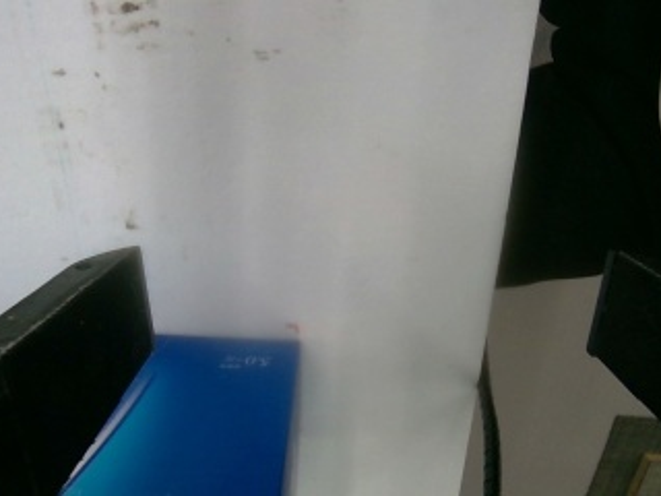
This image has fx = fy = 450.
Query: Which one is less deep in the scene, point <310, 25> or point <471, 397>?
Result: point <310, 25>
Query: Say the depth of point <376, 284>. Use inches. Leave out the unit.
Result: 12.7
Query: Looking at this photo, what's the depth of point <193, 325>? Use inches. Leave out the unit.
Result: 13.2
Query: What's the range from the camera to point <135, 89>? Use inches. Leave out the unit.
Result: 10.9
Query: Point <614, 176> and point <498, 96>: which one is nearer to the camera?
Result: point <498, 96>
